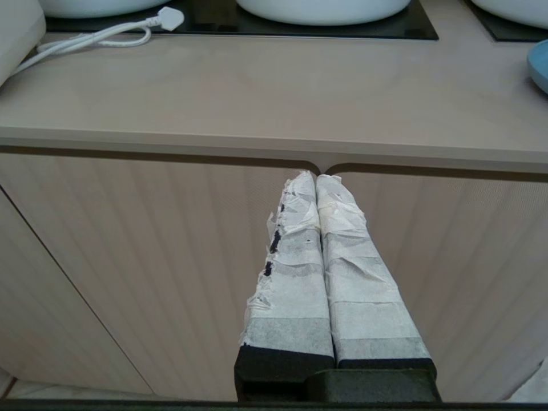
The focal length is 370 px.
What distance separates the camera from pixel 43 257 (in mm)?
613

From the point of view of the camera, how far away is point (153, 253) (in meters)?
0.562

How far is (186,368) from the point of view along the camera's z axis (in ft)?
2.899

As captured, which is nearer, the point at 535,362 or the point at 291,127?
the point at 291,127

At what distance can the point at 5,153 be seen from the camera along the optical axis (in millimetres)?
457

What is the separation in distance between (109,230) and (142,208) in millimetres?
81

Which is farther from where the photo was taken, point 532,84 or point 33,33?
point 33,33

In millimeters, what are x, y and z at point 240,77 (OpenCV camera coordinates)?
(-44, -168, 494)

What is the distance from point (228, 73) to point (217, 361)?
0.619 meters

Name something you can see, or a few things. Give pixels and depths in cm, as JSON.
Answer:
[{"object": "ribbed cabinet doors", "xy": [146, 257], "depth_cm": 57.2}]

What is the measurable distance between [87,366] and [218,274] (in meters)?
0.647

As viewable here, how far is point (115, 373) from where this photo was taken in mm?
988

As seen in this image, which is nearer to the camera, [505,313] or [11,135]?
[11,135]

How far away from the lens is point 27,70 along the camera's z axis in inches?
20.93

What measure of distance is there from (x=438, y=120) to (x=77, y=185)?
440mm

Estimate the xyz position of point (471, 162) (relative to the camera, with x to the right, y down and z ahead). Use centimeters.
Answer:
(20.4, -4.4, 38.1)

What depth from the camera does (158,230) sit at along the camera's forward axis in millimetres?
522

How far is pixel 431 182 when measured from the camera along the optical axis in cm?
40.3
